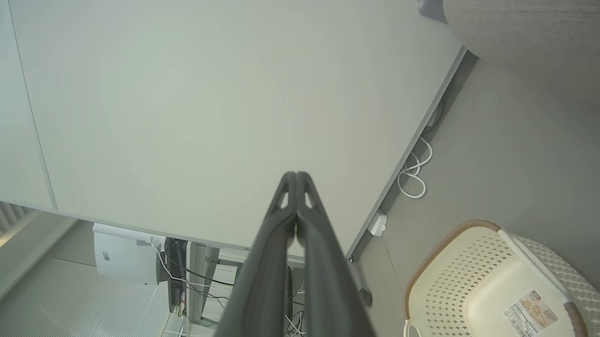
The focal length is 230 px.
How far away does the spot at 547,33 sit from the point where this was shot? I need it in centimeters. 17.7 centimeters
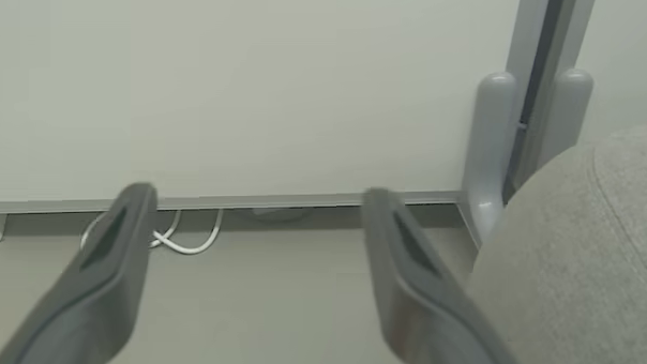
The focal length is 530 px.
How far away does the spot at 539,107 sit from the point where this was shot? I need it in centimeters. 62.0 centimeters
